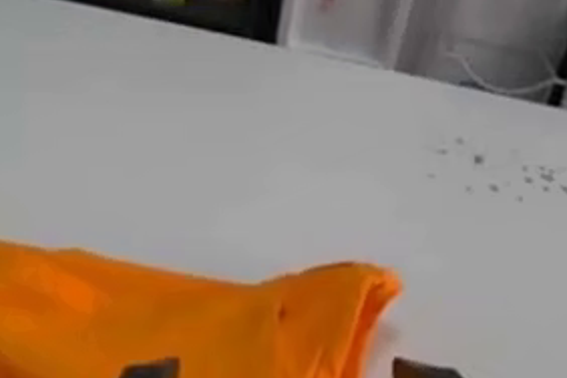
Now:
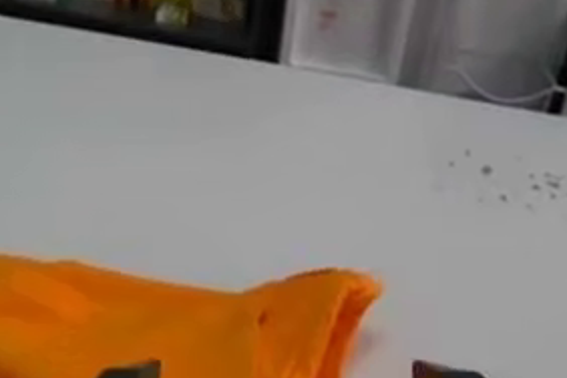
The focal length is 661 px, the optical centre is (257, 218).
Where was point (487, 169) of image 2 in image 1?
[479, 159]
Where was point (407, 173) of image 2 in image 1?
[396, 160]
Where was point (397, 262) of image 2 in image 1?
[380, 252]
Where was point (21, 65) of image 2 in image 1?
[1, 34]
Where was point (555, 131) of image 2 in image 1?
[552, 122]
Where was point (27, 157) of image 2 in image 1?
[0, 130]
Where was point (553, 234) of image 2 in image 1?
[544, 228]
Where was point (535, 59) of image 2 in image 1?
[536, 50]
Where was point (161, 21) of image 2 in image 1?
out of view
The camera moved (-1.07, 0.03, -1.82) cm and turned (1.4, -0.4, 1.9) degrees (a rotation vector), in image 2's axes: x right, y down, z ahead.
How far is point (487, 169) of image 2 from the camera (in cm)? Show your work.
In image 1: (479, 159)
Lens distortion: small
Corrected for the turn = (479, 159) rotated by (-1.4, 0.4, -1.9) degrees = (482, 168)
Shift in x = 482 - 487 = -5 px, too small to triangulate
Depth by eye ≈ 55.2 cm
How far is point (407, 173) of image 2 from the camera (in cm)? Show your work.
In image 1: (396, 160)
Lens distortion: small
Corrected for the turn = (396, 160) rotated by (-1.4, 0.4, -1.9) degrees = (399, 172)
Shift in x = 399 - 407 = -8 px, too small to triangulate
Depth by eye ≈ 53.1 cm
